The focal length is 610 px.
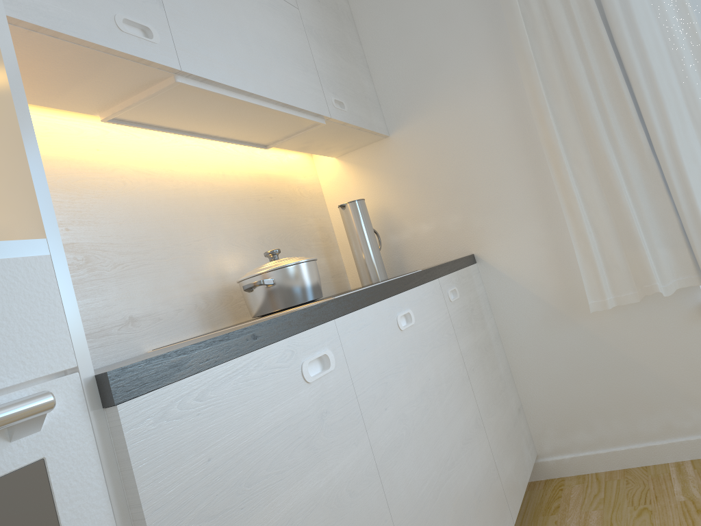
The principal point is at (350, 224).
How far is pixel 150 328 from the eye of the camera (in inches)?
63.2

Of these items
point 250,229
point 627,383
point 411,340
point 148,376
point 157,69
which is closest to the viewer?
point 148,376

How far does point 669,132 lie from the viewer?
2.13m

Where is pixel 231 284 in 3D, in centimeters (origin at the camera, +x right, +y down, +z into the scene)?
(-39, 19, 198)

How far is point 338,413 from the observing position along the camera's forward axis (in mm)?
1157

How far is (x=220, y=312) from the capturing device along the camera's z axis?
1881 millimetres

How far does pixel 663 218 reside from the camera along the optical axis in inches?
86.0

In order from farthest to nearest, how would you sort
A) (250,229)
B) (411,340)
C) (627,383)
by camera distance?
(627,383) → (250,229) → (411,340)

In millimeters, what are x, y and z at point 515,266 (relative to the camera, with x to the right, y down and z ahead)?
(676, 172, 2476)

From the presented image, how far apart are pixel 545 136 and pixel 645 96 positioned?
1.21 feet

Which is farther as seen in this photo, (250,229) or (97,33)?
(250,229)

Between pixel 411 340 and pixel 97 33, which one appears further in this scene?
pixel 411 340

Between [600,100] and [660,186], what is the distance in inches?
15.1

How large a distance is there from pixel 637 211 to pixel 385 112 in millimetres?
1105

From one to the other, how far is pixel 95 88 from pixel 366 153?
1515 millimetres

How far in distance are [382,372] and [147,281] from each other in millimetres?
700

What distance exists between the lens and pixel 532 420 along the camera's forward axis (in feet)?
8.09

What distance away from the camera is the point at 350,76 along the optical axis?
8.07ft

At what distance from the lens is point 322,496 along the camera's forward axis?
3.37ft

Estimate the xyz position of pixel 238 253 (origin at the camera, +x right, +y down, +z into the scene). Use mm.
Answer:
(-382, 99, 2067)

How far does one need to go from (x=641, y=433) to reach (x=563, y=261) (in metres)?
0.71

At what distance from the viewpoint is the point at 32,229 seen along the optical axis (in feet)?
2.39
